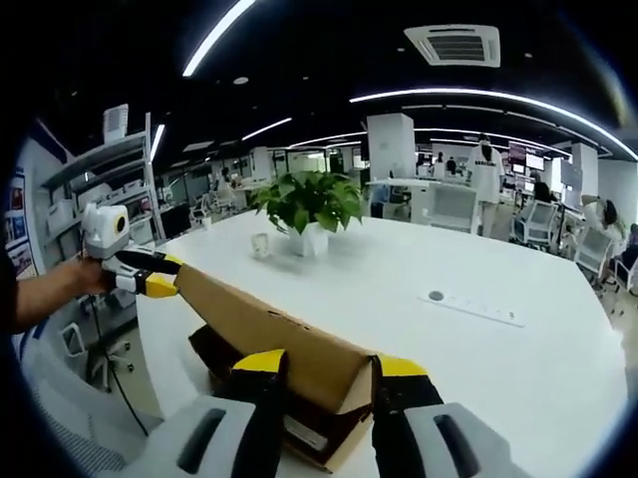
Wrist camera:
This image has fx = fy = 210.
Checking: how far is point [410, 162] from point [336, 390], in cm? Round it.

About 564 centimeters, straight-line.

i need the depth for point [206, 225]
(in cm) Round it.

136 centimeters, roughly.

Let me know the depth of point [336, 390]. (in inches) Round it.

Estimated at 4 inches.

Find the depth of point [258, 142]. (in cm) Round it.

I'd estimate 584 centimeters.

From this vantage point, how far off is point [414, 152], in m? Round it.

The depth is 4.83 meters.

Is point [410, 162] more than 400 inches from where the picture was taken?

No

